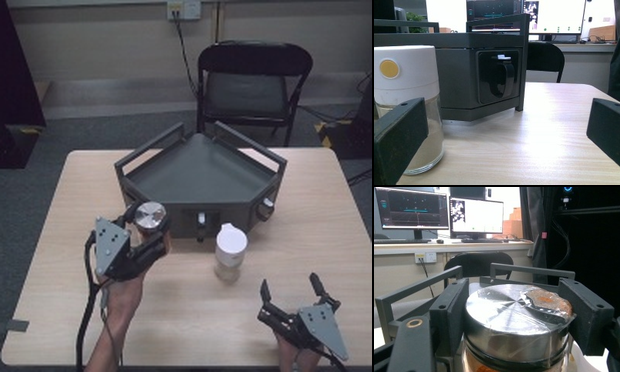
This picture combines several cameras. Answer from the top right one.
the tray near x=455, y=69 depth: 235 millimetres
farther from viewpoint pixel x=433, y=153 vs pixel x=583, y=73: Pixel x=583, y=73
Distance (pixel x=423, y=155, the tray near x=455, y=69): 119 millimetres
pixel x=447, y=37 range from camera: 227 millimetres
lens-to-pixel x=423, y=155 distance: 168 millimetres
